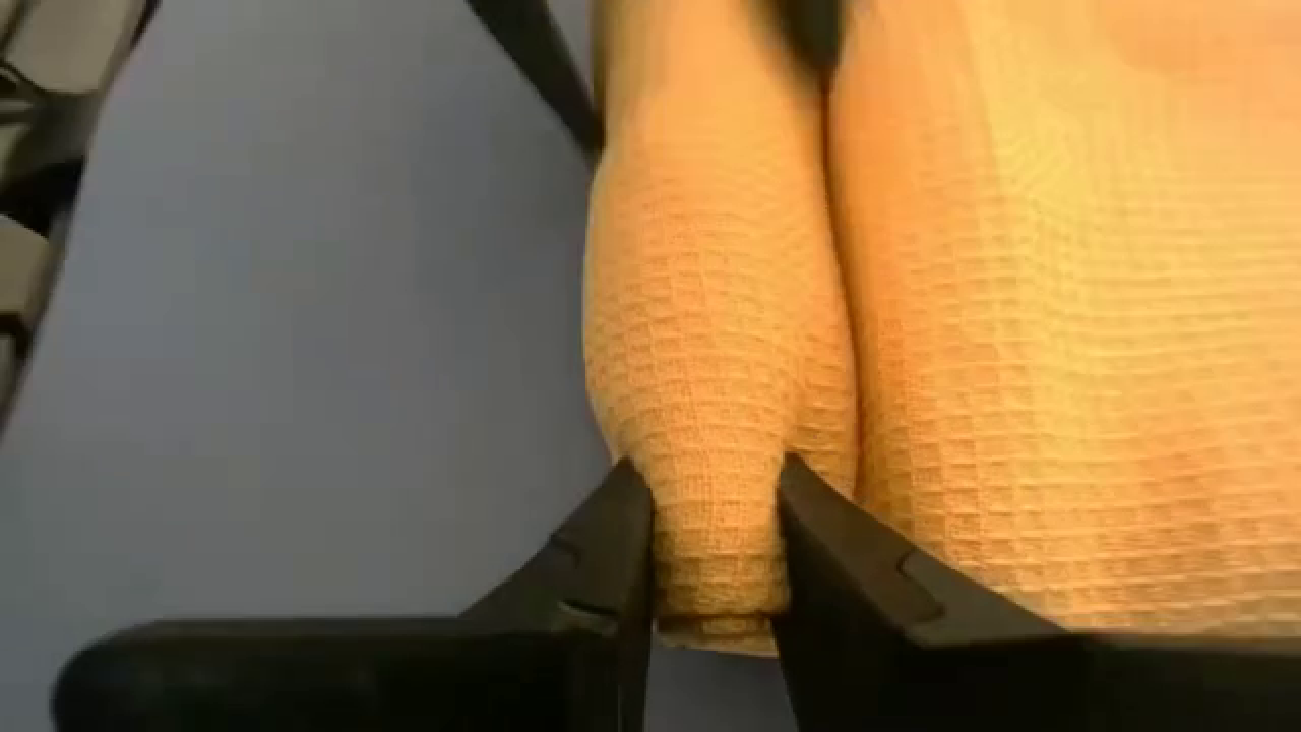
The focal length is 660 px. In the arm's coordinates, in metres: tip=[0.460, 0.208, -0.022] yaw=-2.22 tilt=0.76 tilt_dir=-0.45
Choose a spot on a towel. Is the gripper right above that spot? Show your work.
Towel: pixel (716, 314)
Where the gripper would land: (715, 481)
Gap right in the image ≈ 0.003 m
Gap up in the image ≈ 0.020 m
Image right, in the arm's axes = (cos(yaw), sin(yaw)) = (cos(-2.22), sin(-2.22)) = (-0.605, -0.797)
Image up, in the arm's axes = (-sin(yaw), cos(yaw)) = (0.797, -0.605)
Move = gap right × image right + gap up × image up = 0.003 × (-0.605, -0.797) + 0.020 × (0.797, -0.605) = (0.014, -0.014) m
Target = tip + move = (0.460, 0.208) + (0.014, -0.014) = (0.474, 0.194) m
Distance to move = √(0.014² + (-0.014)²) = 0.01980 m
Lined up (within 0.02 m)? 0.01980 < 0.02, so yes
